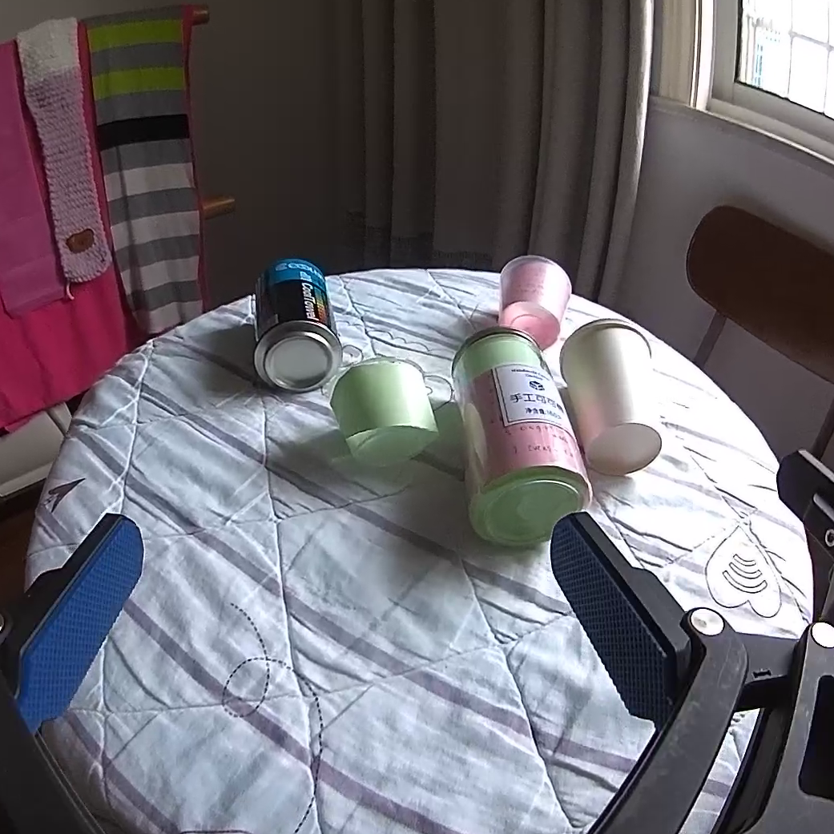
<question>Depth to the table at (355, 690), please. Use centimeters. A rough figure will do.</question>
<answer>Roughly 19 cm.</answer>
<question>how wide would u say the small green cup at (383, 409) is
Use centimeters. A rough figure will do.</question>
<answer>roughly 6 cm</answer>
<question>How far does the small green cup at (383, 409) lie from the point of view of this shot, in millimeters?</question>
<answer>Close to 281 mm.</answer>
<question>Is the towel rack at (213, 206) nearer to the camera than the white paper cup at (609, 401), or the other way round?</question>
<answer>The white paper cup, by the look of it.</answer>
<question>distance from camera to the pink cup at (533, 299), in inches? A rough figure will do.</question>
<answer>Depth: 15 in.</answer>
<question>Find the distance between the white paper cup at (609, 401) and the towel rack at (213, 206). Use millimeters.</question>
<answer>Roughly 967 mm in a straight line.</answer>
